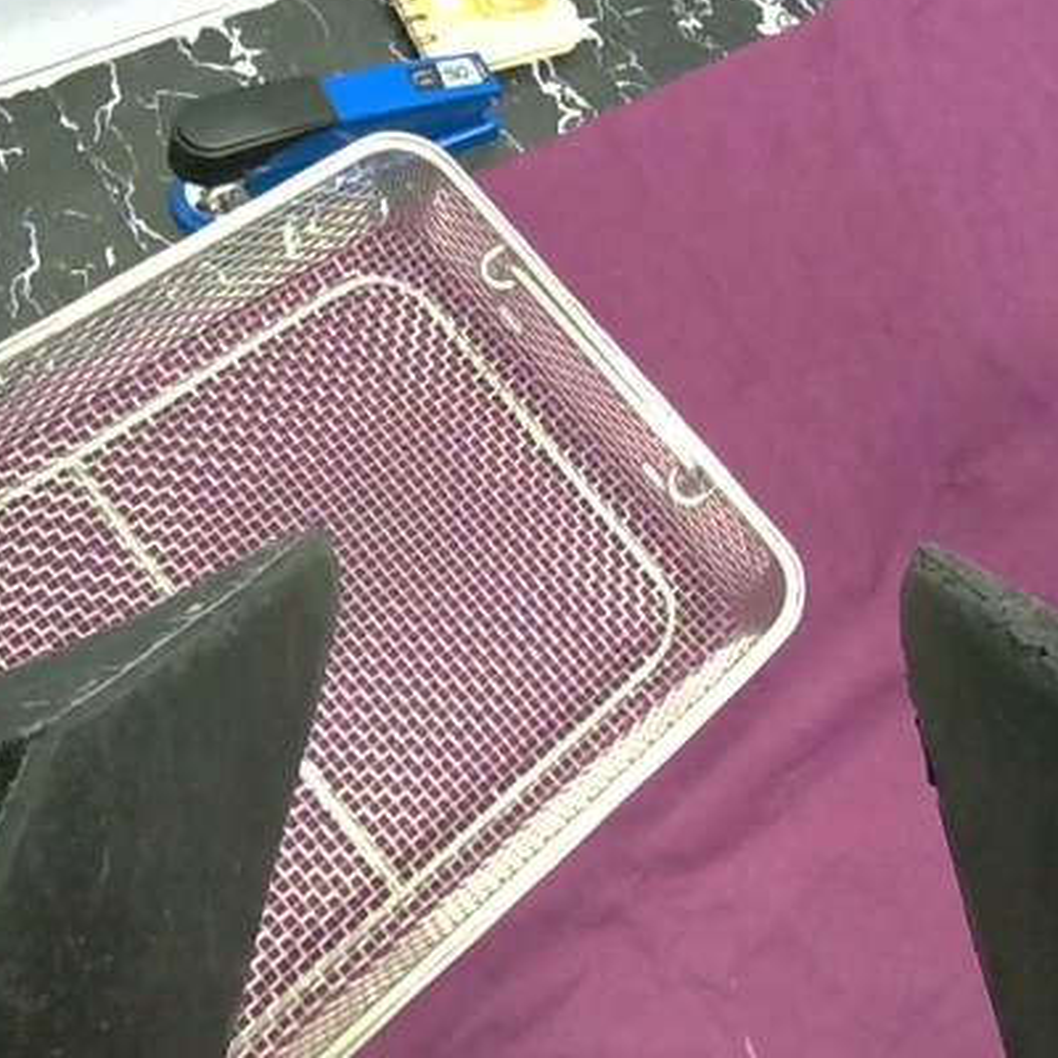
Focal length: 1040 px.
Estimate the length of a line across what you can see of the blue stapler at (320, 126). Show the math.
True size ≈ 14.5 cm
Opposite edges: (171, 172), (493, 74)
Apparent size = √((493 - 171)² + (172 - 74)²) = 337 px
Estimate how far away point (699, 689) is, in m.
0.38
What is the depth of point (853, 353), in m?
0.50
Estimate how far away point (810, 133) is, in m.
0.54
